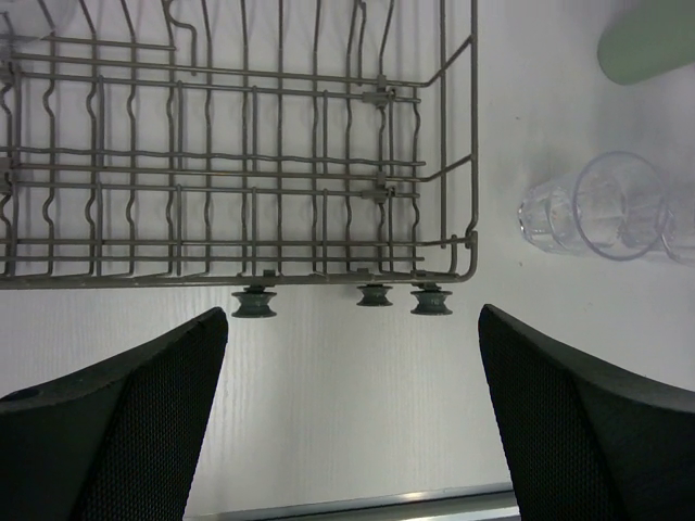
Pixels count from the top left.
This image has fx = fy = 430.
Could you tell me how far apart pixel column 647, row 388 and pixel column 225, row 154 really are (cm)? approximately 32.5 cm
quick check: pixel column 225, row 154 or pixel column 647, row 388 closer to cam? pixel column 647, row 388
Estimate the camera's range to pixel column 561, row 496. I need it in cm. approximately 9.0 cm
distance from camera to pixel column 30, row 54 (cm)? approximately 31.9 cm
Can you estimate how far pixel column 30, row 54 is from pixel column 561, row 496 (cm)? approximately 42.2 cm
